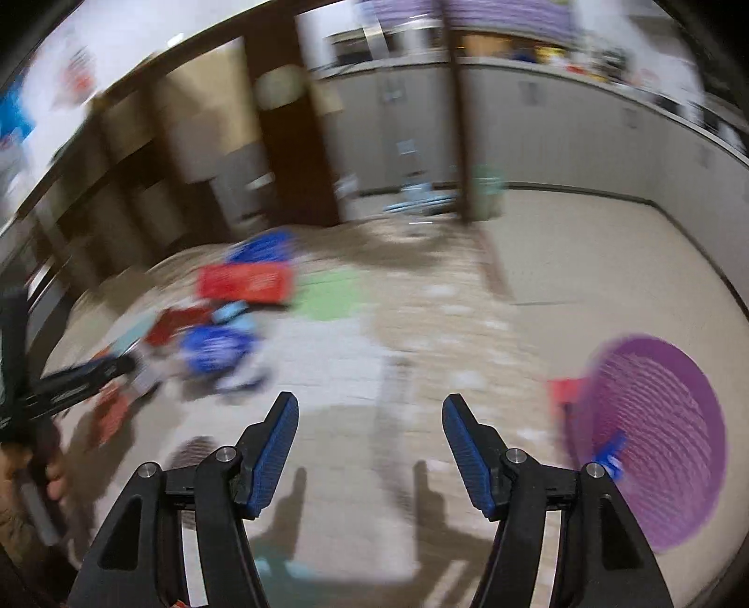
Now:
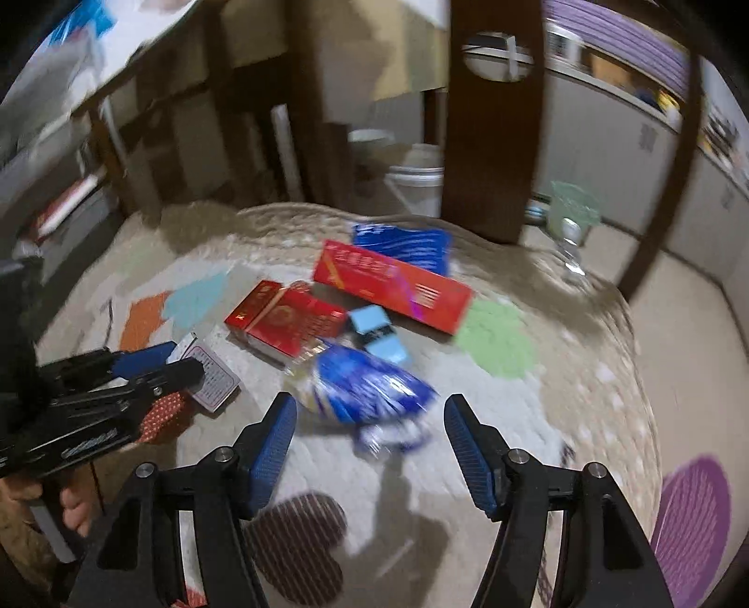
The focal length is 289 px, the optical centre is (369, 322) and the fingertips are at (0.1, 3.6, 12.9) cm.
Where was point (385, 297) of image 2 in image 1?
[240, 291]
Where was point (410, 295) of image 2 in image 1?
[254, 284]
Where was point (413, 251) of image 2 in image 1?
[261, 253]
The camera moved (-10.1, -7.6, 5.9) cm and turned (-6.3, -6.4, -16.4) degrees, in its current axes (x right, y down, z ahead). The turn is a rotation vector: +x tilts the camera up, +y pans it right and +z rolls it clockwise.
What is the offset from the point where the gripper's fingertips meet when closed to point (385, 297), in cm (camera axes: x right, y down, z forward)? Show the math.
Match in image 1: (240, 291)
Lens distortion: too large to triangulate
Estimated depth ≈ 23.0 cm
Right of the camera = (x - centre x) × depth / focal length = (385 - 369) × 23.0 / 289 = 1.3 cm
Down from the camera = (y - centre y) × depth / focal length = (297 - 322) × 23.0 / 289 = -2.0 cm
From the fingertips = (right, down, depth) - fingertips = (1.3, -2.0, 23.0) - (0.1, 3.6, 12.9) = (1.2, -5.6, 10.1) cm
Between the fingers? no
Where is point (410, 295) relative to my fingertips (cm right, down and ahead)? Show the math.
Match in image 1: (254, 284)
Lens distortion: too large to triangulate
Estimated depth ≈ 22.3 cm
Right of the camera = (x - centre x) × depth / focal length = (410 - 369) × 22.3 / 289 = 3.2 cm
Down from the camera = (y - centre y) × depth / focal length = (295 - 322) × 22.3 / 289 = -2.1 cm
From the fingertips = (right, down, depth) - fingertips = (3.2, -2.1, 22.3) - (0.1, 3.6, 12.9) = (3.1, -5.7, 9.4) cm
Between the fingers? no
